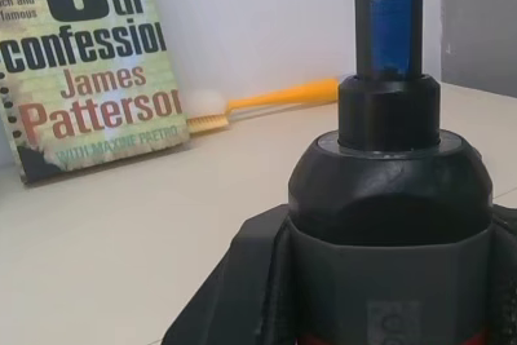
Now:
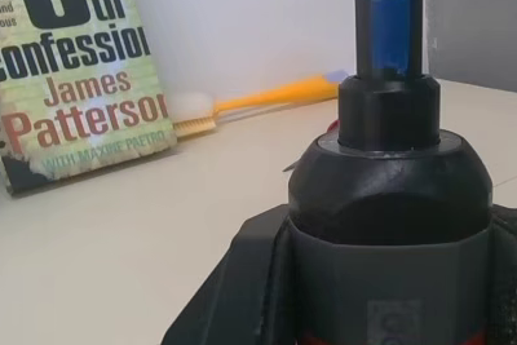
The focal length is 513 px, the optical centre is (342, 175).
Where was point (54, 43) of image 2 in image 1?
[73, 36]
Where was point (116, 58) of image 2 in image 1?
[133, 53]
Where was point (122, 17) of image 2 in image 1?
[140, 12]
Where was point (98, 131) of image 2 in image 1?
[113, 124]
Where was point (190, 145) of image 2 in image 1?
[203, 141]
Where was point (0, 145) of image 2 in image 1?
[16, 134]
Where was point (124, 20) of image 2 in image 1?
[142, 15]
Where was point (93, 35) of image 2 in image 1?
[111, 29]
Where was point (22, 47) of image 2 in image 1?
[41, 38]
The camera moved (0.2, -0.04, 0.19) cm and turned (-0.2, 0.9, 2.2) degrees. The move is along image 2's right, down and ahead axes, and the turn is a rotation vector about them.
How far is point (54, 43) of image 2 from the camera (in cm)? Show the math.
Match in image 1: (73, 36)
Lens distortion: small
Without the rotation = (73, 36) rotated by (0.2, -0.9, -2.2) degrees = (57, 44)
Shift in x = 57 - 54 = 3 px, too small to triangulate
Estimated depth ~ 53.1 cm
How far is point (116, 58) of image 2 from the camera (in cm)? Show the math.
Match in image 1: (133, 53)
Lens distortion: small
Without the rotation = (133, 53) rotated by (0.2, -0.9, -2.2) degrees = (119, 59)
Shift in x = 119 - 116 = 3 px, too small to triangulate
Estimated depth ~ 55.6 cm
